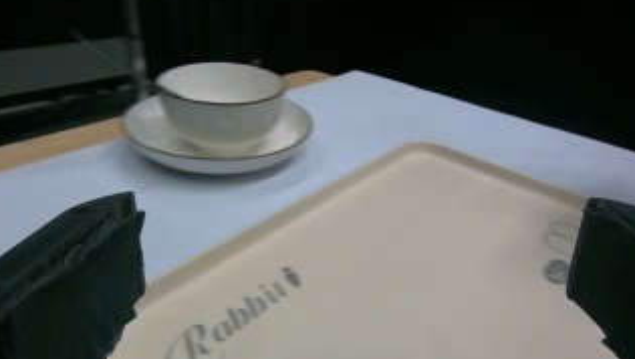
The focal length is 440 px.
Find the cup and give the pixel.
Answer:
(222, 99)

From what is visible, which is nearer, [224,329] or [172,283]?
[224,329]

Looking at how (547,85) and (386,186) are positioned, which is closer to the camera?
(386,186)

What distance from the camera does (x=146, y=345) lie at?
0.743 ft

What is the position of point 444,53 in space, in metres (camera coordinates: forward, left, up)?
(1.161, -0.332, 0.330)

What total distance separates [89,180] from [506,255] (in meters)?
0.346

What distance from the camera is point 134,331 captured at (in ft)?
0.768

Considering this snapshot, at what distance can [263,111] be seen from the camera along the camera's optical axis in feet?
1.239

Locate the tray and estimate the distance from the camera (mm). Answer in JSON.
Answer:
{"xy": [412, 287], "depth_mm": 287}

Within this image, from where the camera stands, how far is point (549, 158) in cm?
48.9

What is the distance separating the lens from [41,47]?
1567mm

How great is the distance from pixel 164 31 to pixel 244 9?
516 millimetres

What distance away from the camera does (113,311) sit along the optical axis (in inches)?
2.95

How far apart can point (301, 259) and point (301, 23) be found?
141.4 cm

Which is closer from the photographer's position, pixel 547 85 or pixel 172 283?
pixel 172 283

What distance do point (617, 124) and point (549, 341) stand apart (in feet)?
2.567

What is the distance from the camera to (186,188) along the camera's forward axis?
14.71 inches

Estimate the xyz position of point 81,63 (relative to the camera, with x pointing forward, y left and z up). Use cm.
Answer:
(169.0, 91.0, 44.6)

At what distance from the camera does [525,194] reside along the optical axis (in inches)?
16.09
